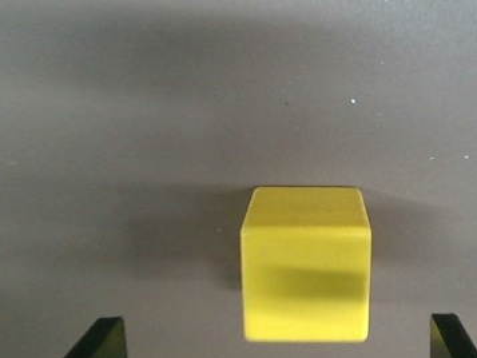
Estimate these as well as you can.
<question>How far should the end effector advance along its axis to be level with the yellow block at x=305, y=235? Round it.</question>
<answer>About 4 cm.</answer>
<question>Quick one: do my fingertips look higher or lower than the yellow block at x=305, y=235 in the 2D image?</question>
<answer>Lower.</answer>
